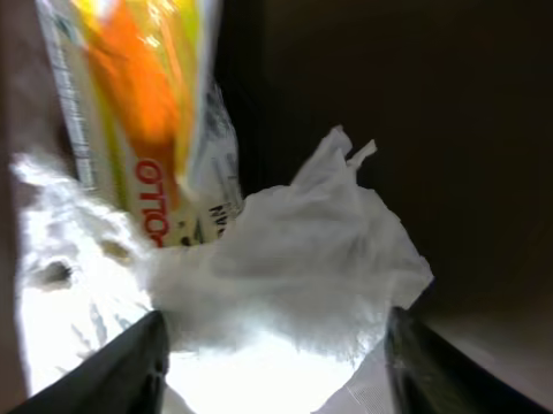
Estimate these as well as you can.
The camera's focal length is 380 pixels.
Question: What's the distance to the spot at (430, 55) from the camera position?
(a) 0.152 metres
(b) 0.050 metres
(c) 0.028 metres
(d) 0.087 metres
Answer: (d)

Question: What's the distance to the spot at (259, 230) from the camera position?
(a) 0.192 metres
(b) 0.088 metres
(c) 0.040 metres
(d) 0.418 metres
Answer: (b)

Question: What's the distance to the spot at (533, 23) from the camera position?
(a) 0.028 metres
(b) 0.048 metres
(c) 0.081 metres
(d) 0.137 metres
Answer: (c)

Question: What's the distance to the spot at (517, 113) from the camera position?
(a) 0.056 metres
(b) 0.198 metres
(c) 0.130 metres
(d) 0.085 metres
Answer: (d)

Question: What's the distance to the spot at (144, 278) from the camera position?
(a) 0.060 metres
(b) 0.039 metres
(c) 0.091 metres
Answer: (c)

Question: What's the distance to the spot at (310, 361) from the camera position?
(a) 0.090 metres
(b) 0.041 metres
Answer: (a)

